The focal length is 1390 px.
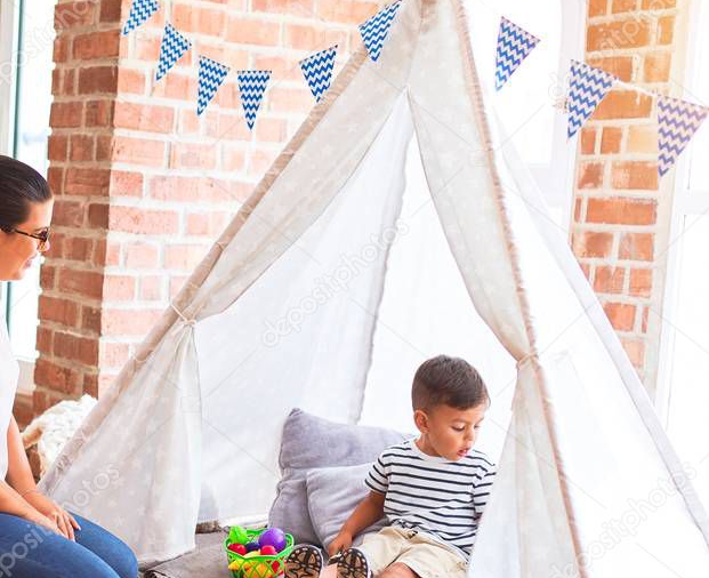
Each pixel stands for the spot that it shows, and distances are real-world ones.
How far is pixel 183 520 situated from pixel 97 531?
28 cm

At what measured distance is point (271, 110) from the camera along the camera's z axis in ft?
14.4

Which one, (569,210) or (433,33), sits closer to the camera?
(433,33)

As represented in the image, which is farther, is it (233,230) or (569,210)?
(569,210)

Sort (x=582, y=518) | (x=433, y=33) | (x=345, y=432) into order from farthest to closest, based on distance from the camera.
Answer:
(x=345, y=432) > (x=433, y=33) > (x=582, y=518)

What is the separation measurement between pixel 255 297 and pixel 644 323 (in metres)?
1.07

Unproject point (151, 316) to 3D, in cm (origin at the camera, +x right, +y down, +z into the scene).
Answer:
(-59, 8, 404)

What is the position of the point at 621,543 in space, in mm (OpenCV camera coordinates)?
(504, 480, 2644)

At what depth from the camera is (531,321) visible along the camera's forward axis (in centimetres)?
268

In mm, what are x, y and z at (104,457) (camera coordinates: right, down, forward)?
(-585, 394, 3216)

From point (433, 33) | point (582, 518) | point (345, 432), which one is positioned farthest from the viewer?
point (345, 432)

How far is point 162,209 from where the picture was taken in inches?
158

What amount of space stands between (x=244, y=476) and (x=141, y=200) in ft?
2.89

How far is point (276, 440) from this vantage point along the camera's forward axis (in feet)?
12.0

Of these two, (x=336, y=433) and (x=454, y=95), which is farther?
(x=336, y=433)

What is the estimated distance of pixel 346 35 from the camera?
4550 mm

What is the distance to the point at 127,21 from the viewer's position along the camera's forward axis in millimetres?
3887

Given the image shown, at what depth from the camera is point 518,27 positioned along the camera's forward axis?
3.08m

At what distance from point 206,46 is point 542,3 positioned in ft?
3.27

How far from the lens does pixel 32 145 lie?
4.72 metres

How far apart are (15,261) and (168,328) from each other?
0.55 m

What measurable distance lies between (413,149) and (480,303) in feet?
2.96

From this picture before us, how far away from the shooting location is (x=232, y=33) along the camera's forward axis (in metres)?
4.27
